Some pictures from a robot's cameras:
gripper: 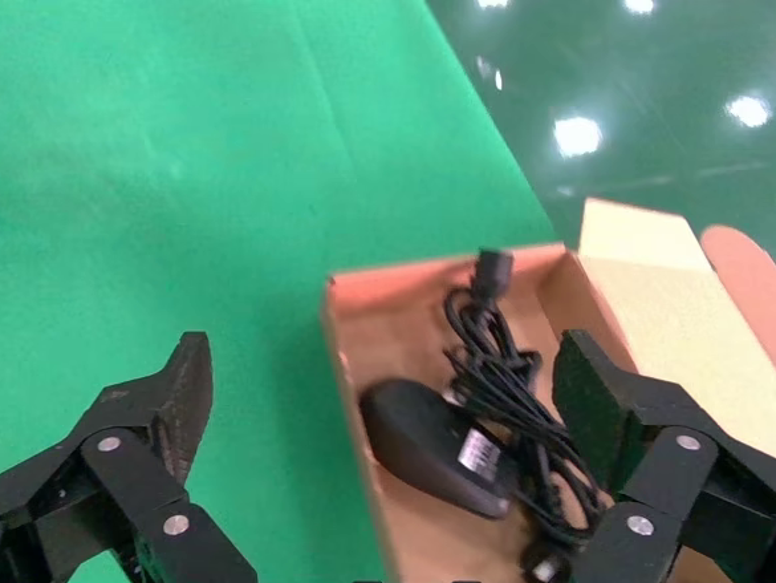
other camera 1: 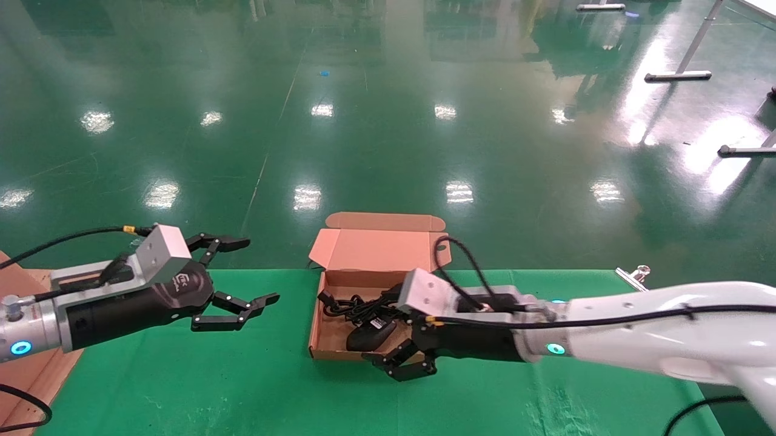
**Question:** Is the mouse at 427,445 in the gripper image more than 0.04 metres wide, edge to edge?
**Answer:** Yes.

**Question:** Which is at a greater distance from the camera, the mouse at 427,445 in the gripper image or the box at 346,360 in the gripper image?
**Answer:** The box.

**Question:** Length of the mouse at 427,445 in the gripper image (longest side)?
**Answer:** 0.101 metres.

